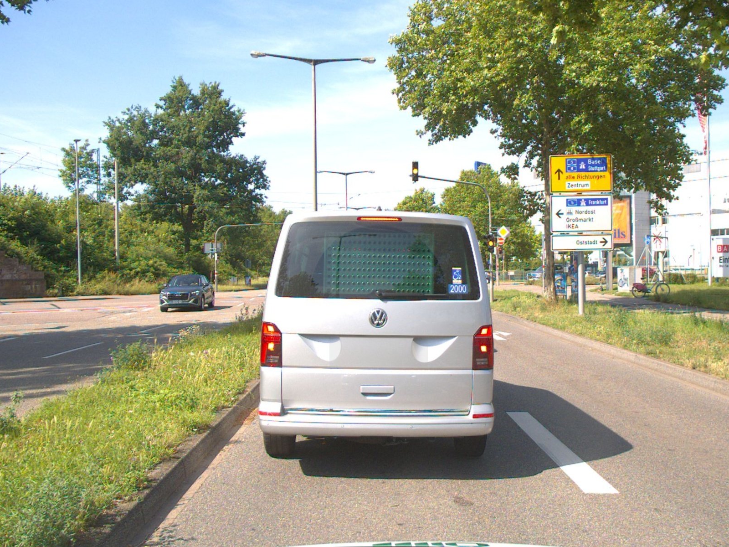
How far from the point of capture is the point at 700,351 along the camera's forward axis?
12331 millimetres

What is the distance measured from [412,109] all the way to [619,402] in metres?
18.5

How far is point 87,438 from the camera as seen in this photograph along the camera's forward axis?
560 cm

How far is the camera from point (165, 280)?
5840 centimetres

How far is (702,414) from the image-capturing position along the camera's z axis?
8.12m

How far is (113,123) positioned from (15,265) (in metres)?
32.7

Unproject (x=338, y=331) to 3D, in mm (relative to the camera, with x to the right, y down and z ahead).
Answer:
(-185, 399, 5371)

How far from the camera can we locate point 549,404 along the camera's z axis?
859cm

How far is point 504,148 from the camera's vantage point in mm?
27707

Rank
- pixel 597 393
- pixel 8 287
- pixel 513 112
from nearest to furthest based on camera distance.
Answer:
1. pixel 597 393
2. pixel 513 112
3. pixel 8 287

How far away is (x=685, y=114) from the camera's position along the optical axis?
886 inches

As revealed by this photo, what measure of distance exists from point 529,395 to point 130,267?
5152cm

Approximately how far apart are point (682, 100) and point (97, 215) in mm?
57690

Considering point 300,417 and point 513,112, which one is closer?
point 300,417

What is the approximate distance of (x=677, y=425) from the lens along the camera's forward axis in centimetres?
743

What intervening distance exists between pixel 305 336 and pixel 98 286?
4996cm

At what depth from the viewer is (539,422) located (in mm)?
7505

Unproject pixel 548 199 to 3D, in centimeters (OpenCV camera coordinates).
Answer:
(673, -259, 2669)

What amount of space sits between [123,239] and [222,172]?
1307cm

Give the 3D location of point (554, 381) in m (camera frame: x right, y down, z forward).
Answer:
(2.69, 1.45, 10.33)

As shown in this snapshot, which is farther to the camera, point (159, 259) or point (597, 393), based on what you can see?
point (159, 259)

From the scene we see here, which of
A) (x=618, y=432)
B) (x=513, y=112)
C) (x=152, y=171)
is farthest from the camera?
(x=152, y=171)

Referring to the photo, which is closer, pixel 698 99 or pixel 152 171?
pixel 698 99
